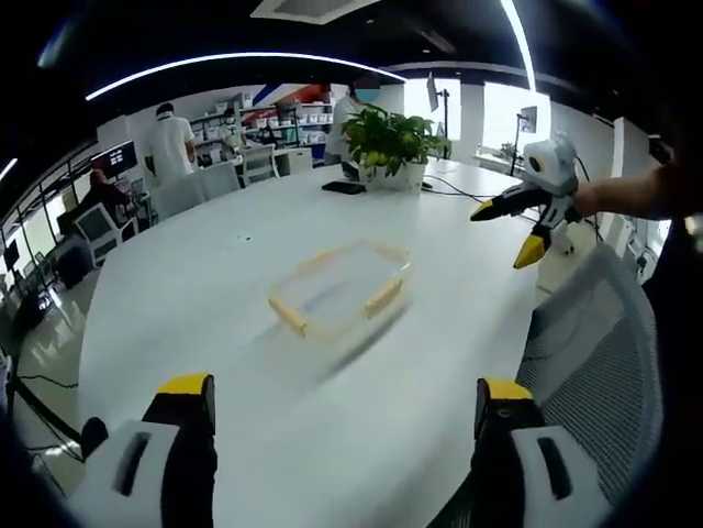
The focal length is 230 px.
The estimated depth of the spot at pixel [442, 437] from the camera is 170 millimetres.
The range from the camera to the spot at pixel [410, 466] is 150 millimetres.
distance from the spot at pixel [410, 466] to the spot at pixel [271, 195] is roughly 908 millimetres
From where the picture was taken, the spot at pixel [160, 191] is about 759 millimetres away.
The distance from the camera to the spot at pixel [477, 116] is 3614 millimetres.
